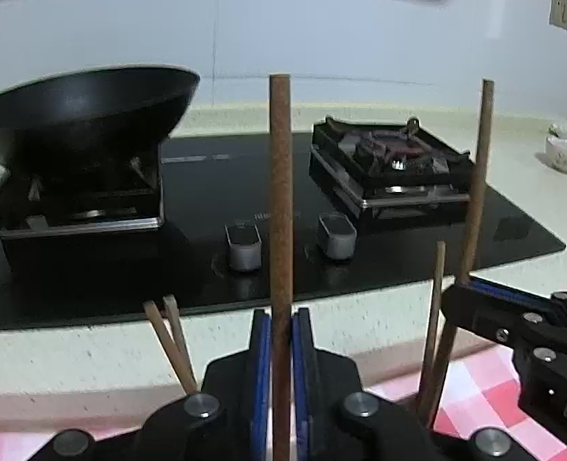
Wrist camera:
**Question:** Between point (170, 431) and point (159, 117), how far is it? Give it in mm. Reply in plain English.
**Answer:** approx 403 mm

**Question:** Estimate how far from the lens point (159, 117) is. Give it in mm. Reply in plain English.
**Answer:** The depth is 425 mm.

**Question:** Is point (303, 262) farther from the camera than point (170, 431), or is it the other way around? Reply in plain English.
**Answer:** Point (303, 262) lies farther out.

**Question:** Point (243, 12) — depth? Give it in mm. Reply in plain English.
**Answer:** Its depth is about 725 mm.

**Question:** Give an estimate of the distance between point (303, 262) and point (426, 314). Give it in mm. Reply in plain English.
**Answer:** I get 139 mm.

